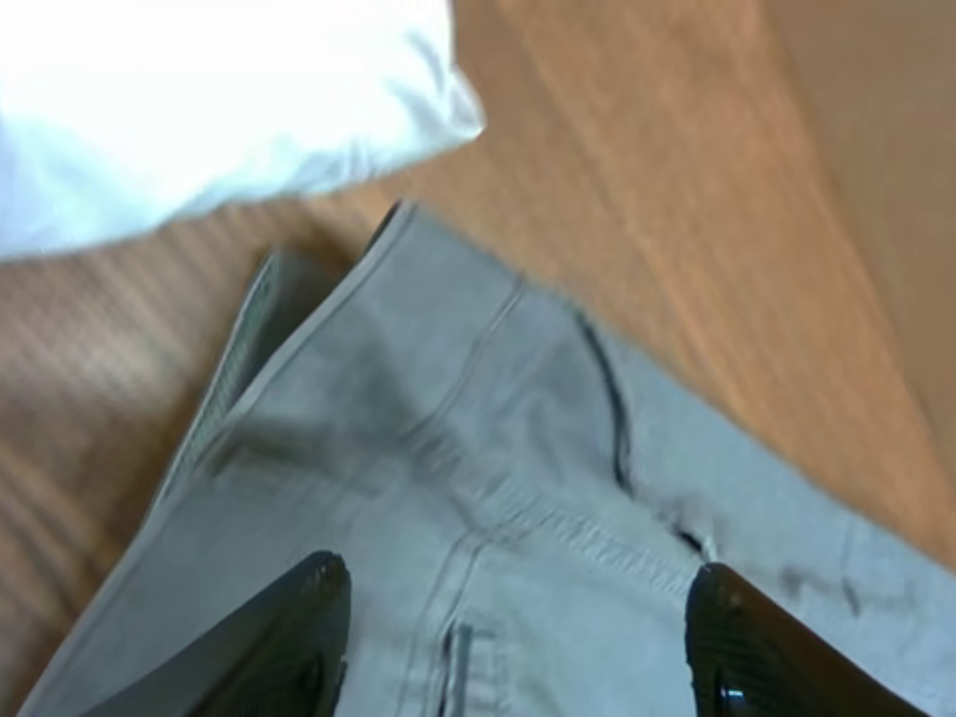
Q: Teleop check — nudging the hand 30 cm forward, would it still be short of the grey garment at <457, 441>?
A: No
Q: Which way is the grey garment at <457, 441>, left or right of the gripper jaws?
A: It's left for the grey garment at <457, 441>.
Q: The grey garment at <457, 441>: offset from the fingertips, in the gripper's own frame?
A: The gripper should go 2.2 cm left, 4.9 cm down and 11.4 cm forward.
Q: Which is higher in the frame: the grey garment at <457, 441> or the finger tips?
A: In the frame, the grey garment at <457, 441> appears higher than the finger tips.
